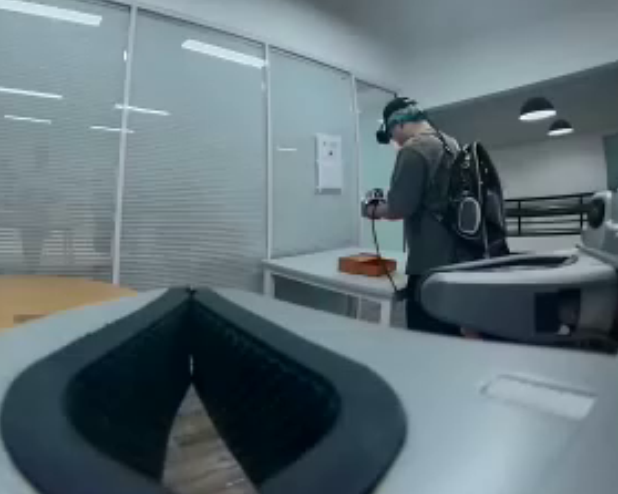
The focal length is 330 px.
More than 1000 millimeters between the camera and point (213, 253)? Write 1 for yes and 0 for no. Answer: 1
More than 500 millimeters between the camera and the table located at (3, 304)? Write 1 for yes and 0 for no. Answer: 1
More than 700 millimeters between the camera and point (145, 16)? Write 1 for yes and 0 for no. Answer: 1
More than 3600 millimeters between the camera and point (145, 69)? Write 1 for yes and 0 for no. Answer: 0
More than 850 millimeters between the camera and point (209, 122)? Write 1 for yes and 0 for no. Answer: 1
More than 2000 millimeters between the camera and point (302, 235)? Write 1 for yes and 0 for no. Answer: 1
